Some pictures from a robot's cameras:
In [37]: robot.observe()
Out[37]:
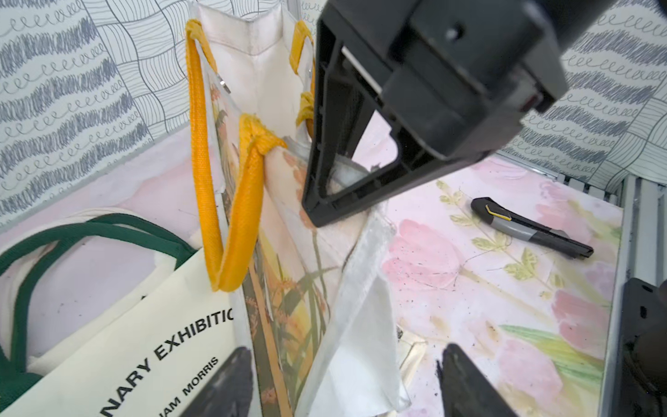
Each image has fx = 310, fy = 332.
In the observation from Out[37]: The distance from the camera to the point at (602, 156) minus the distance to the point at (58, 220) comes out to 7.0 cm.
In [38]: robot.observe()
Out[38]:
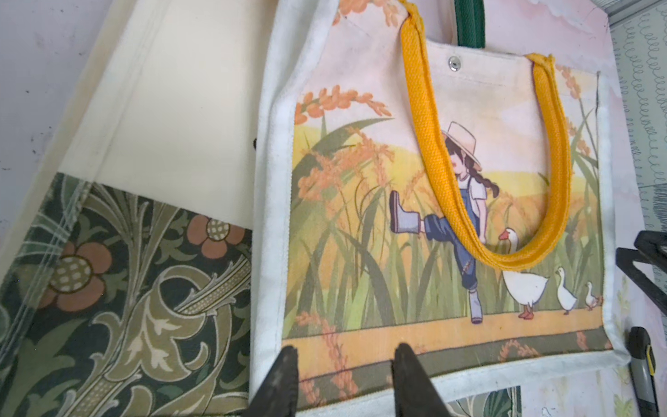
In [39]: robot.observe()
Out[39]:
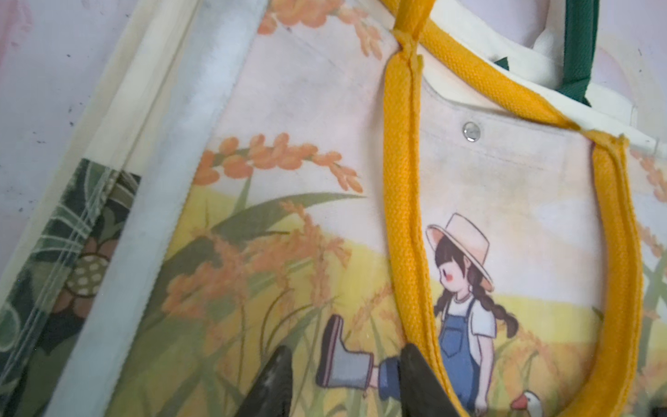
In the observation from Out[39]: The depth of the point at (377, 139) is 14.6 cm.
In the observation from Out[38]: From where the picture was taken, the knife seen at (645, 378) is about 40.2 cm away.
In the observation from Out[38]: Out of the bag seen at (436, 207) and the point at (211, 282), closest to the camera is the point at (211, 282).
